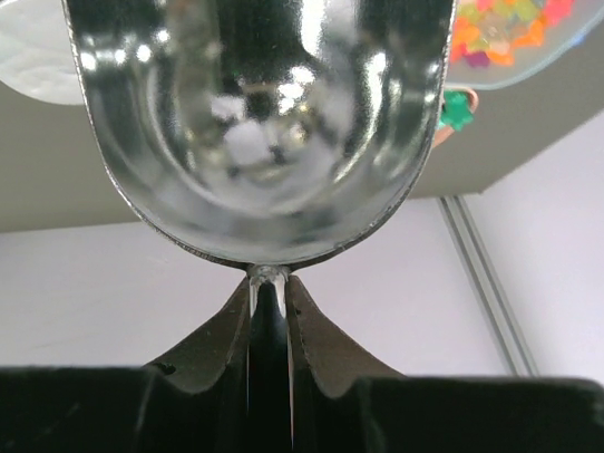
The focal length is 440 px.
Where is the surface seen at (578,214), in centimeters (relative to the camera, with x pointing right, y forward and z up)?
(36.2, 58.2, 1.6)

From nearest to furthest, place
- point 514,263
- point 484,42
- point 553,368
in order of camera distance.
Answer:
1. point 484,42
2. point 553,368
3. point 514,263

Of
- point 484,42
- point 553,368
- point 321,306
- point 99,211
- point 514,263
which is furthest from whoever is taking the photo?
point 514,263

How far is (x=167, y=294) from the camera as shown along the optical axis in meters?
0.511

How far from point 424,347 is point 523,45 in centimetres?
41.9

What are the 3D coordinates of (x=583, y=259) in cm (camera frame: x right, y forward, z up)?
(36.7, 58.2, -4.3)

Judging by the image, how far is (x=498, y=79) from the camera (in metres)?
0.338

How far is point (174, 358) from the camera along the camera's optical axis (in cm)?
7.6

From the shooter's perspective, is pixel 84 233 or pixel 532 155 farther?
pixel 532 155

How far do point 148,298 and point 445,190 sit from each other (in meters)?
0.438

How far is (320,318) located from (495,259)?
67.8 cm

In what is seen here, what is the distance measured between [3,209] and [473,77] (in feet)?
1.363

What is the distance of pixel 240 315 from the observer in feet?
0.332

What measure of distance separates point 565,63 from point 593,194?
8.90 inches

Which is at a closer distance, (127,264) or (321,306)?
(127,264)

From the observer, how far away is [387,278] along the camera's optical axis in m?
0.639

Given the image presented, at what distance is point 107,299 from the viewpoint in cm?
48.4

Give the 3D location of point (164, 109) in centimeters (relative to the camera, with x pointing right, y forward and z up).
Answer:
(-2.8, 8.6, 2.3)

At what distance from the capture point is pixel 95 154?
347mm

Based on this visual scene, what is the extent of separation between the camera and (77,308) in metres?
0.468

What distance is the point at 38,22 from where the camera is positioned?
21.4cm

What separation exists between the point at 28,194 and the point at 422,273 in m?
0.526

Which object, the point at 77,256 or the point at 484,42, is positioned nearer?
the point at 484,42
